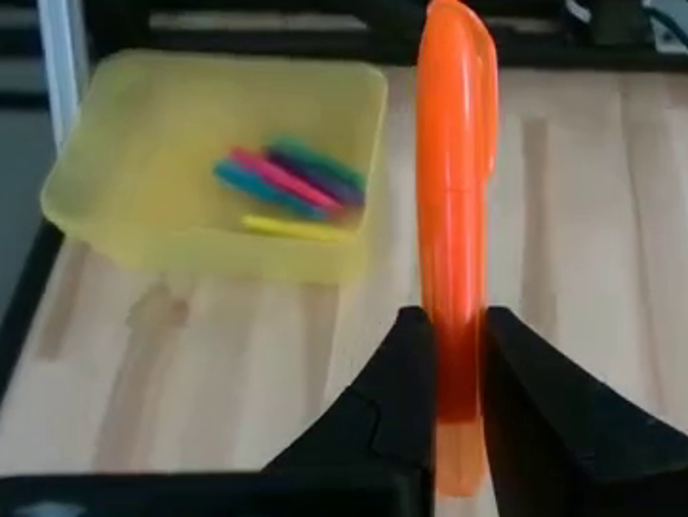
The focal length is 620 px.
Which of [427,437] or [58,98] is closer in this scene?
[427,437]

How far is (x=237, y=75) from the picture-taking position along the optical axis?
0.413 metres

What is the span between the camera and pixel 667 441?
0.062 metres

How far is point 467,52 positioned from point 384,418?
0.218 ft

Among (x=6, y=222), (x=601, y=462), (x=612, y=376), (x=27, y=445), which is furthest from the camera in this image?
(x=6, y=222)

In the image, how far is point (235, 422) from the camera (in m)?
0.358

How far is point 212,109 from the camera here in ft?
1.461

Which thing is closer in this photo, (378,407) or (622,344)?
(378,407)

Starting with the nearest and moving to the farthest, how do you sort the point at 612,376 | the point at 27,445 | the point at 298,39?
1. the point at 612,376
2. the point at 27,445
3. the point at 298,39

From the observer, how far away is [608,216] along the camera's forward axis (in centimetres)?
38.4

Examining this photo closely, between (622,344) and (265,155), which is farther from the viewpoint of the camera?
(265,155)

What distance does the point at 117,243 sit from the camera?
1.230 feet

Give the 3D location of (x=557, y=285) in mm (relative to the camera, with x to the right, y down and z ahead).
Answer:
(130, 16, 368)

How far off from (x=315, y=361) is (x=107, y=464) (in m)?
0.125

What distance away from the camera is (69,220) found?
0.356 metres

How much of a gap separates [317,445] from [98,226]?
323 millimetres

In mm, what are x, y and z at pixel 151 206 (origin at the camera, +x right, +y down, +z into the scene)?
(-128, -35, 429)

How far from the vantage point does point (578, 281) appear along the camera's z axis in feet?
1.205

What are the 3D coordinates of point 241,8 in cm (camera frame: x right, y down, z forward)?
(-8.1, -19.9, 49.8)

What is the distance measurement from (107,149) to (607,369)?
33.4 cm

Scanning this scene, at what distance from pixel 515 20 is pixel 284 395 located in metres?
0.325

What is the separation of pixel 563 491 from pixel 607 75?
0.436 metres

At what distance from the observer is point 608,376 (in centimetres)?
33.9
